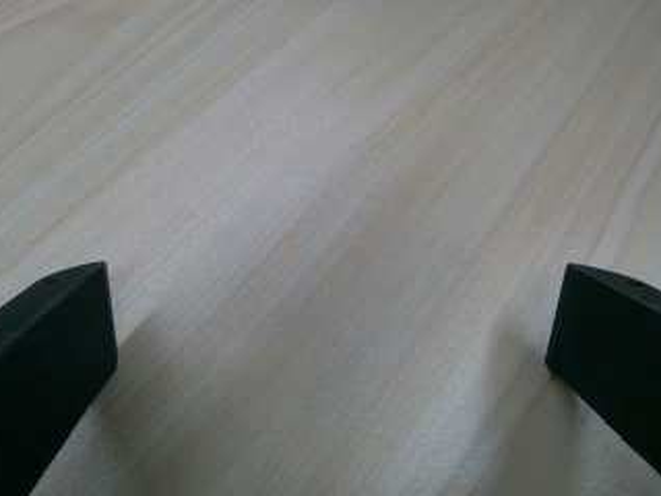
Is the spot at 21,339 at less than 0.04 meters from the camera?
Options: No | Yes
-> No
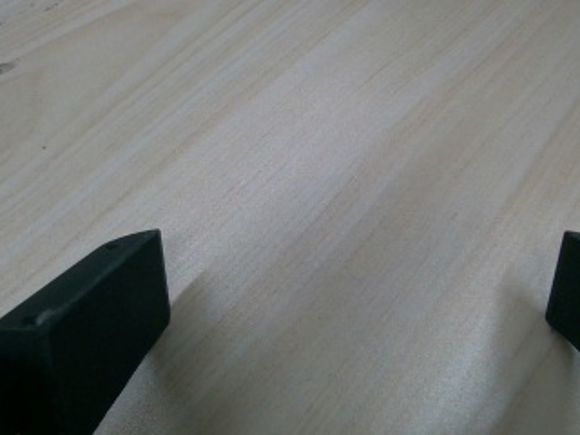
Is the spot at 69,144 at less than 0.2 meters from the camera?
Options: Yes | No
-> Yes
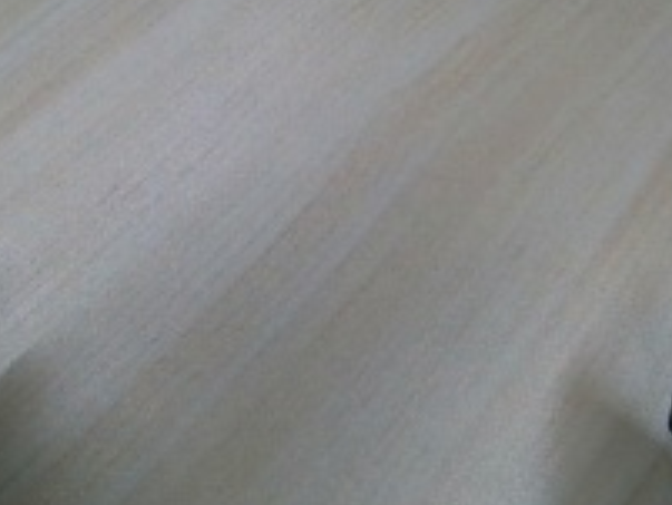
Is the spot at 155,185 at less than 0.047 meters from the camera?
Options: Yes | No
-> No
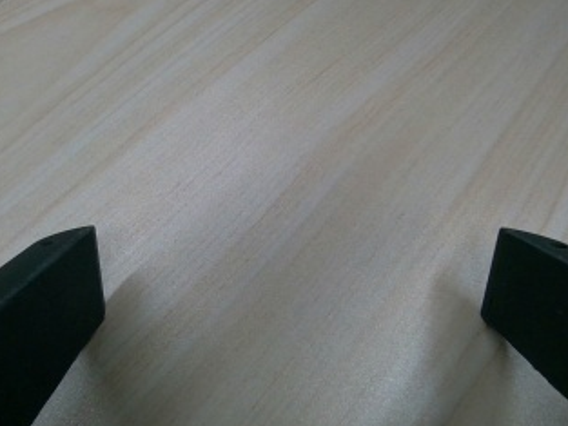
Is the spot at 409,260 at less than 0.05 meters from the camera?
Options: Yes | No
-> No
